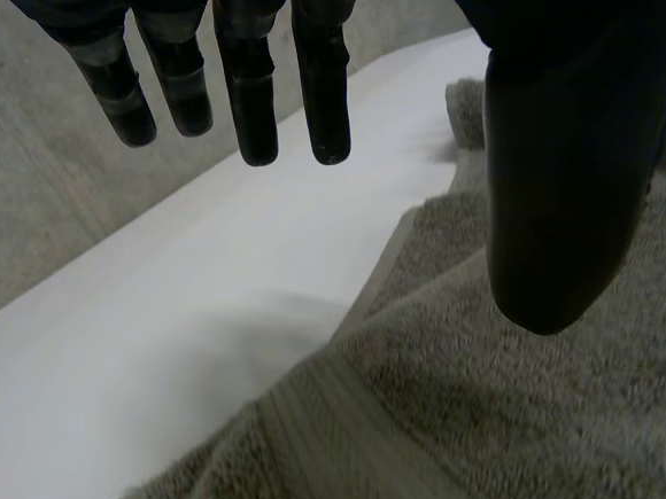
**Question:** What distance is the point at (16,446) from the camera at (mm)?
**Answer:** From the lens, the point at (16,446) is about 270 mm away.

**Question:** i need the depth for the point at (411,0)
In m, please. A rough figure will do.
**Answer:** Looking through the camera, the point at (411,0) is about 0.97 m away.

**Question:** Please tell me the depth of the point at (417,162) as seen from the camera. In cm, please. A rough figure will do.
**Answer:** The camera is separated from the point at (417,162) by 44 cm.

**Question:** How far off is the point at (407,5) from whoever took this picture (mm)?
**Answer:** The point at (407,5) appears at a camera distance of 956 mm.

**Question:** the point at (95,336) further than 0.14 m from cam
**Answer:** Yes

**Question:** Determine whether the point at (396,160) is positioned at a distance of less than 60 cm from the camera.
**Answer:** Yes

